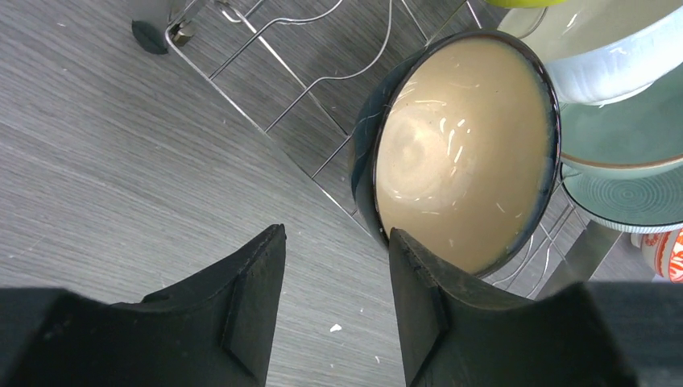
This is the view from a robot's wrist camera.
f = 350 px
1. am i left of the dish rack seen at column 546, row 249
yes
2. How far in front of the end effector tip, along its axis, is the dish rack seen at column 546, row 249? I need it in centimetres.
13.1 cm
